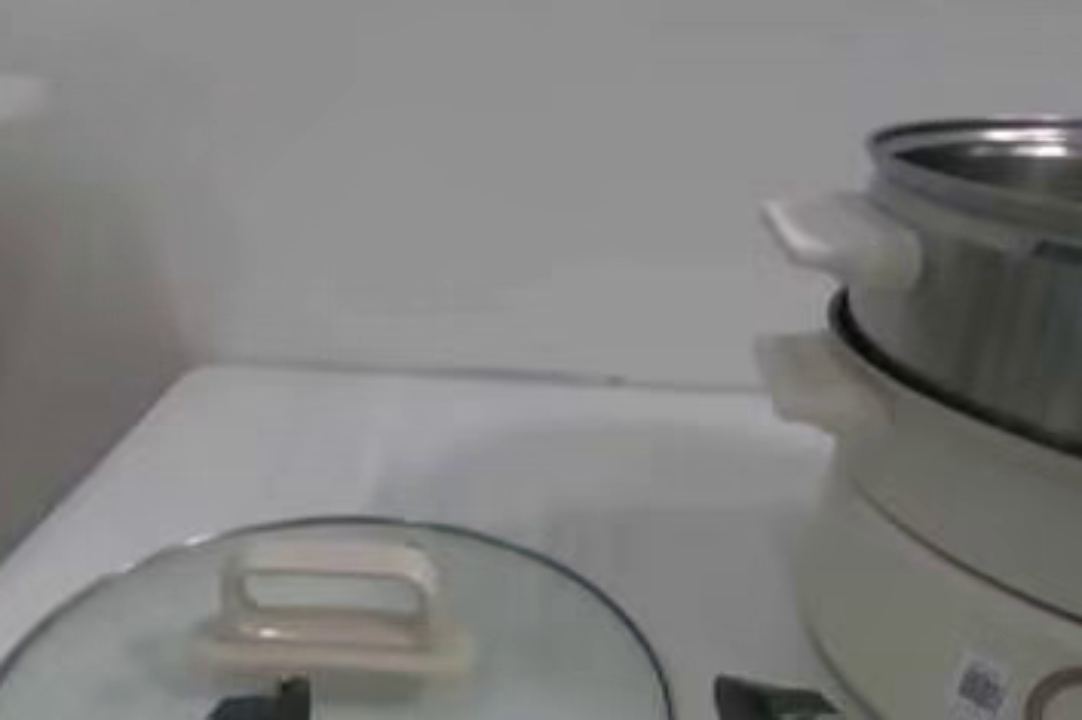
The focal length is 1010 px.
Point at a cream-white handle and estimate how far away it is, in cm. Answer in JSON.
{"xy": [838, 237], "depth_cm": 36.0}
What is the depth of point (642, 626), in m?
0.477
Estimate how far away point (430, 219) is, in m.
0.711
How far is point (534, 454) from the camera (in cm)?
63.8
